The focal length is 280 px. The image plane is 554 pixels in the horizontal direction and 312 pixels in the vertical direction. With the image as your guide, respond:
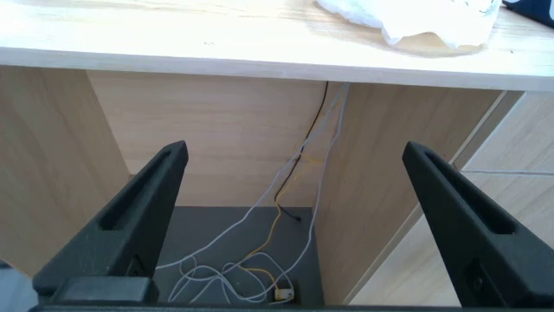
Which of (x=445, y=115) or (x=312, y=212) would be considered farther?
(x=312, y=212)

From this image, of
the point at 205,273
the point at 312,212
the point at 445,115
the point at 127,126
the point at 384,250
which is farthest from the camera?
the point at 312,212

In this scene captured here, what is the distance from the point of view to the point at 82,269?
0.228ft

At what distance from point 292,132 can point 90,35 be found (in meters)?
0.70

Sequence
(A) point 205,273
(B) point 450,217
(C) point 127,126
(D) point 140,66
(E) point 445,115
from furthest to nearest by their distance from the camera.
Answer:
(A) point 205,273, (C) point 127,126, (E) point 445,115, (D) point 140,66, (B) point 450,217

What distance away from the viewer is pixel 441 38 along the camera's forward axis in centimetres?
33.8

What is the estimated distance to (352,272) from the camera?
2.539 feet

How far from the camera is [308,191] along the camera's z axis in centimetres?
117.3

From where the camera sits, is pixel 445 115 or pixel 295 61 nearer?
pixel 295 61

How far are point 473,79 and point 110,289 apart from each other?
367mm

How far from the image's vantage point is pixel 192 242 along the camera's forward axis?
112.0cm

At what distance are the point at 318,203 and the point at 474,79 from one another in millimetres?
876

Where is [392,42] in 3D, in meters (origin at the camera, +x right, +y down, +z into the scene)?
(0.133, -0.134, 0.316)

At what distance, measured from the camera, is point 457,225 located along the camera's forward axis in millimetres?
94

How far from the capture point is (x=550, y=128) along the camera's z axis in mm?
356

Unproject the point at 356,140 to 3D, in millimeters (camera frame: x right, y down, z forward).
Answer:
(219, -59, 760)

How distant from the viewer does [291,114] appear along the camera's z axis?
89.6 centimetres

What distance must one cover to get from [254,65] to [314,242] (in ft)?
3.21

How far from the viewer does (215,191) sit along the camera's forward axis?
116.2cm

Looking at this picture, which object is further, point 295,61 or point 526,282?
point 295,61

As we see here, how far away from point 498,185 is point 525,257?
1.481 ft

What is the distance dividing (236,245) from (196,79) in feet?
2.12

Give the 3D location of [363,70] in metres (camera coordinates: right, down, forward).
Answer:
(0.094, -0.097, 0.298)
